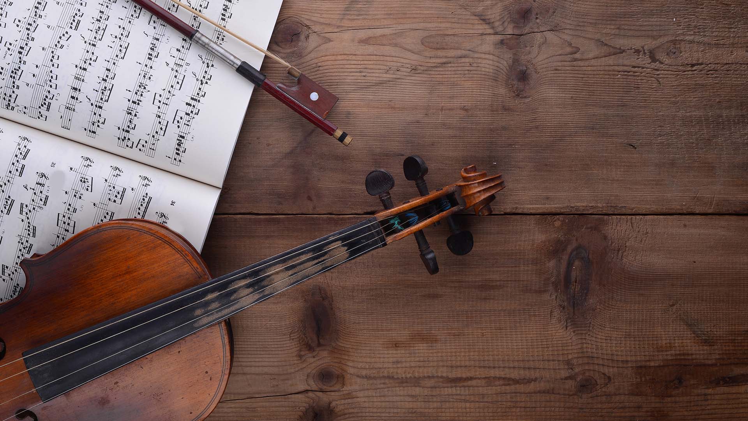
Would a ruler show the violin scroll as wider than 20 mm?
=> yes
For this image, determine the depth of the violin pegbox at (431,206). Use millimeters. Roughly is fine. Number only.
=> 427
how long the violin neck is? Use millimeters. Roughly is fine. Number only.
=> 261
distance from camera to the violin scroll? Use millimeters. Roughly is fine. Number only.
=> 409
